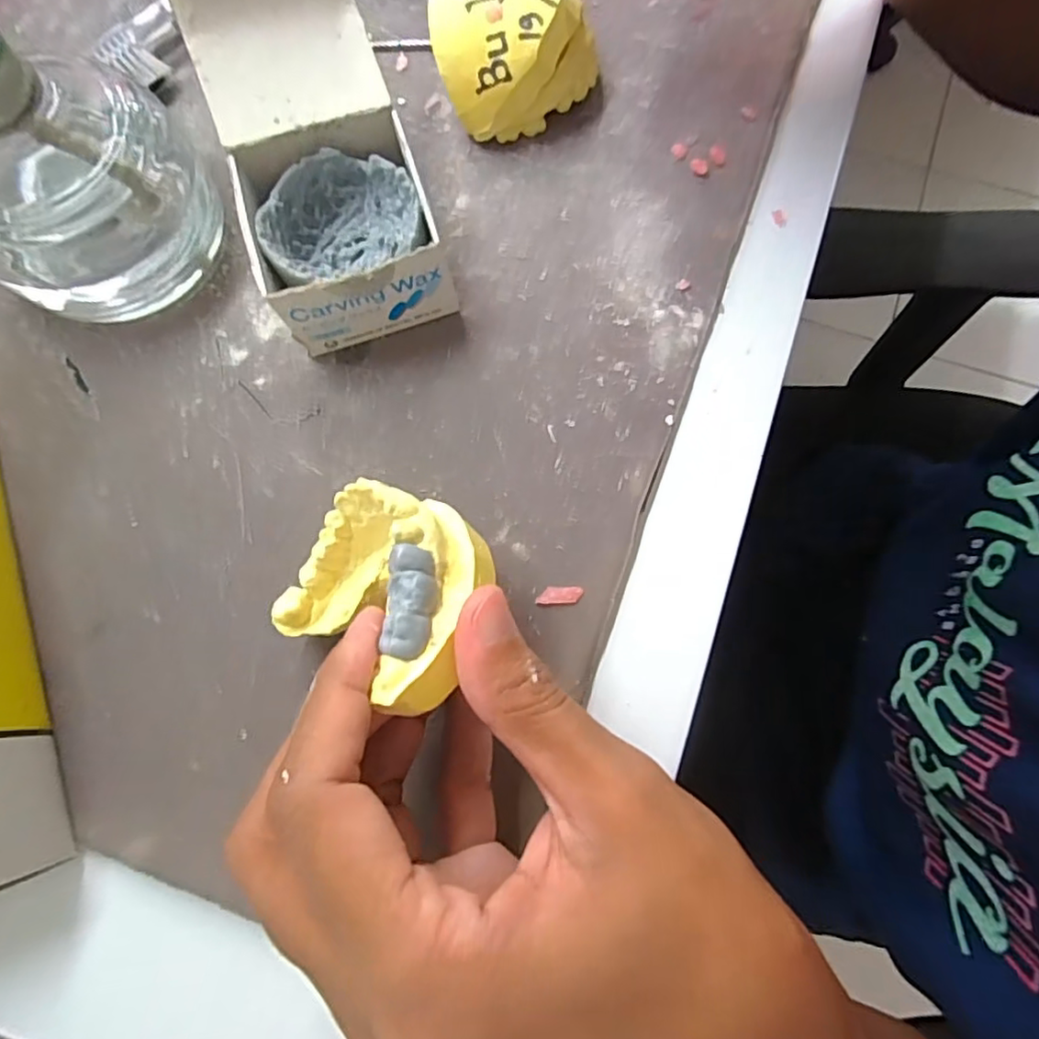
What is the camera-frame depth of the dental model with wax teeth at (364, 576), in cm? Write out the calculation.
Opposite edges: (474, 529), (374, 707)
True span parallel to the image plane ≈ 5.3 cm
Apparent span = √((474 − 374)² + (707 − 529)²) = 204 px
Focal length ≈ 610 px
Depth = focal length × true span / apparent span = 610 × 5.3 / 204 = 15.8 cm
